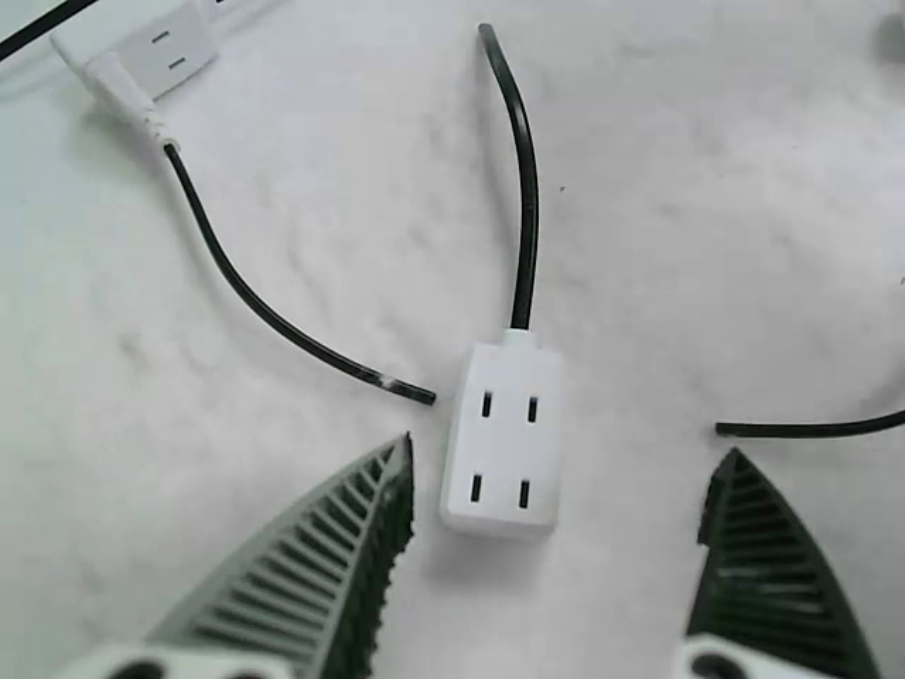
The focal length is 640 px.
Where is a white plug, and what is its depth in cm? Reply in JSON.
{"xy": [504, 460], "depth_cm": 16.1}
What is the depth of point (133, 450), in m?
0.195
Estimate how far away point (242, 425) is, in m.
0.194
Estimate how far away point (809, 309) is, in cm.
18.5
